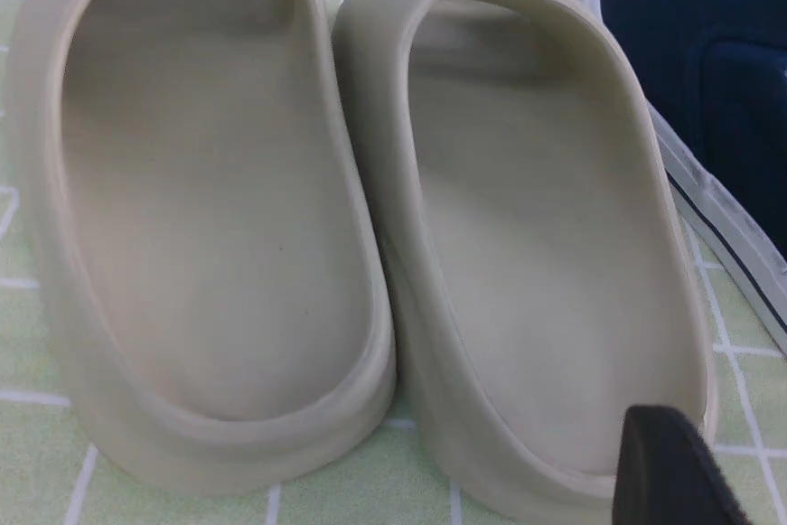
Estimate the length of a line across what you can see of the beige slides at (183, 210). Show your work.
True size ≈ 9.0 cm
Endpoints: (32, 243), (358, 173)
Apparent size = √((358 − 32)² + (243 − 173)²) = 333 px
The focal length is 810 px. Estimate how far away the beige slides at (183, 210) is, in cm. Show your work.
Distance = focal length × true size ÷ apparent size = 810 × 9.0 ÷ 333 = 21.9 cm
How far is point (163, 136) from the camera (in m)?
0.274
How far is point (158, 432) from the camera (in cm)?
18.7
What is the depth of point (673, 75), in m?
0.316
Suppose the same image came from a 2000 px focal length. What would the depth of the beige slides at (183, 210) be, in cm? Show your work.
Distance = focal length × true size ÷ apparent size = 2000 × 9.0 ÷ 333 = 54.1 cm
